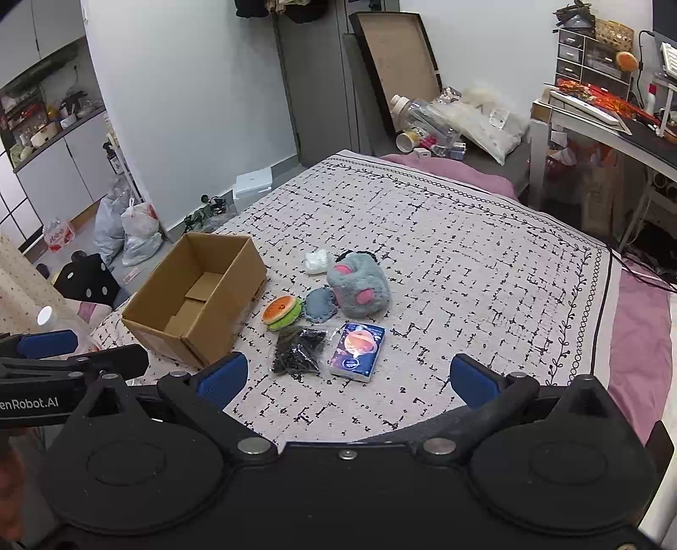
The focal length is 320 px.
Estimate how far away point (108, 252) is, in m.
1.34
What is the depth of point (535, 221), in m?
0.53
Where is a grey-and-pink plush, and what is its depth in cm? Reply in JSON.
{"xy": [359, 290], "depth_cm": 39.8}
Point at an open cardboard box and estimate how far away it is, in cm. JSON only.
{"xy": [195, 292], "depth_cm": 51.9}
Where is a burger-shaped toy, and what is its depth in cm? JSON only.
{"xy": [281, 312], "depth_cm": 43.0}
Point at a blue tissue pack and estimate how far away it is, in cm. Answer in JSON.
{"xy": [358, 351], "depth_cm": 37.5}
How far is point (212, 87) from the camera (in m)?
1.23
